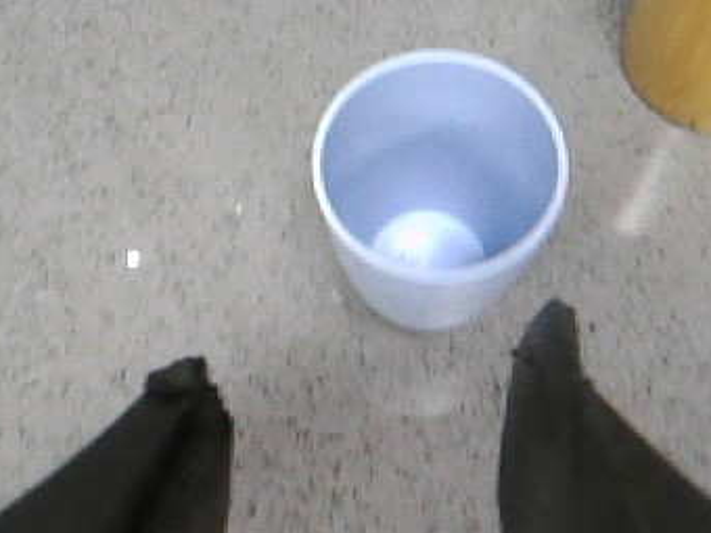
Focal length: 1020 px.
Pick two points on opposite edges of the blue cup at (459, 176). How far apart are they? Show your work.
True span ≈ 7.8 cm
Opposite edges: (328, 231), (564, 134)
Apparent span = √((564 − 328)² + (231 − 134)²) = 255 px
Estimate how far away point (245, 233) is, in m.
0.418
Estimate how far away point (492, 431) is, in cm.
38.6
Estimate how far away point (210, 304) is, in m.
0.406
